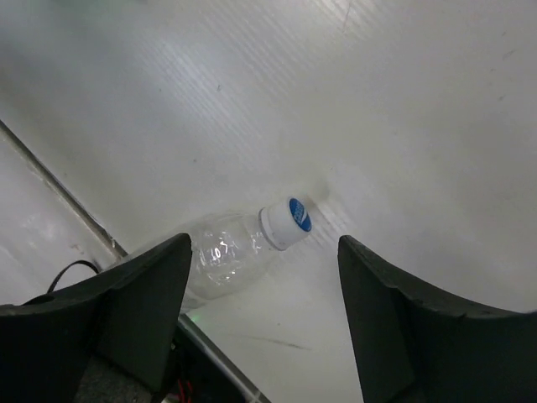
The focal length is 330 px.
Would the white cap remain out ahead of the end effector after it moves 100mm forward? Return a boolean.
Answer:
false
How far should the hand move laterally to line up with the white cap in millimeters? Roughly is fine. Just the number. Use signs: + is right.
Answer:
11
